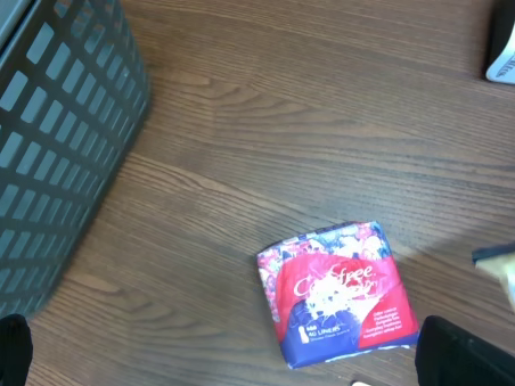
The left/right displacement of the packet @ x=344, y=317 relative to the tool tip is 5 inches right.
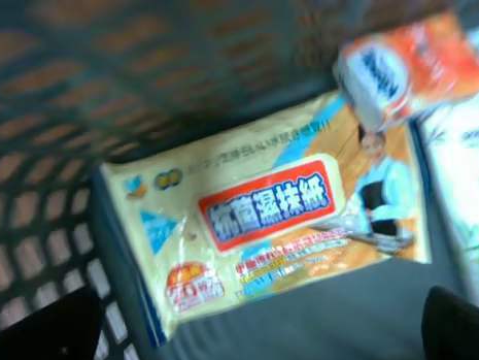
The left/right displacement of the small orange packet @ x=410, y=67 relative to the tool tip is 4 inches right.
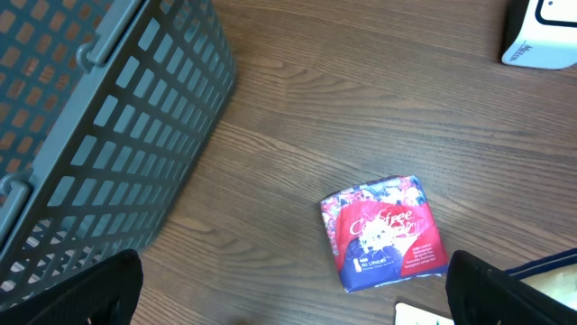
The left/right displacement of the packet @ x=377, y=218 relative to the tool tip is 4 inches right.
